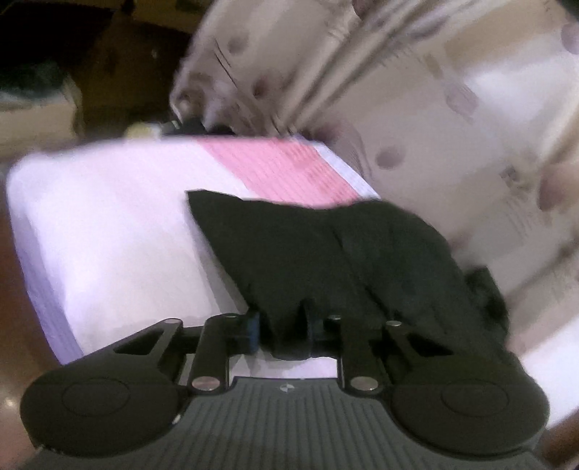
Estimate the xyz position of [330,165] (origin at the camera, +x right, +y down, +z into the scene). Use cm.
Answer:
(8.7, -14.5, 50.8)

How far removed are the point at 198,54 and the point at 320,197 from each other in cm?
57.0

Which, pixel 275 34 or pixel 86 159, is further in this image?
pixel 275 34

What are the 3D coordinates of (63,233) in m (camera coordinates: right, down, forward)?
(-0.131, -0.004, 0.117)

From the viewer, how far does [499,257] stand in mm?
509

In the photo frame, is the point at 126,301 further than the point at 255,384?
Yes

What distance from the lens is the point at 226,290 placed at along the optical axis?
170mm

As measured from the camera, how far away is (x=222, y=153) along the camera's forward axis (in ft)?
0.943

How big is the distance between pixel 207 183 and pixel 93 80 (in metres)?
0.596

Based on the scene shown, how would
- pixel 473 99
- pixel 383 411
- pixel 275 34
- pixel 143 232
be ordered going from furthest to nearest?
pixel 275 34 > pixel 473 99 > pixel 143 232 > pixel 383 411

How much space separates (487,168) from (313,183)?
17.71 inches

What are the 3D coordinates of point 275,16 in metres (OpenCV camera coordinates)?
(-0.028, -0.601, 0.539)

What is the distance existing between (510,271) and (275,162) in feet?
2.096

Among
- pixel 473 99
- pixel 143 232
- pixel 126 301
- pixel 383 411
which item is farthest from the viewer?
pixel 473 99

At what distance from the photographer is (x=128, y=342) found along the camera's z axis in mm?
76

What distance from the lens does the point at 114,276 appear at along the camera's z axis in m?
0.127

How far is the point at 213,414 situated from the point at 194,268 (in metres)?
0.125

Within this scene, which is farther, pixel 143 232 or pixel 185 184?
pixel 185 184

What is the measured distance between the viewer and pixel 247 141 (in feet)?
1.136

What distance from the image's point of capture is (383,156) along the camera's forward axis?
59.8 centimetres

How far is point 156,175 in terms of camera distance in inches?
7.89

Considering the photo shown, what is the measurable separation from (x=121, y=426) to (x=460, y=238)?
684 millimetres

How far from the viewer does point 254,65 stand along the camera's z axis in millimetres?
631
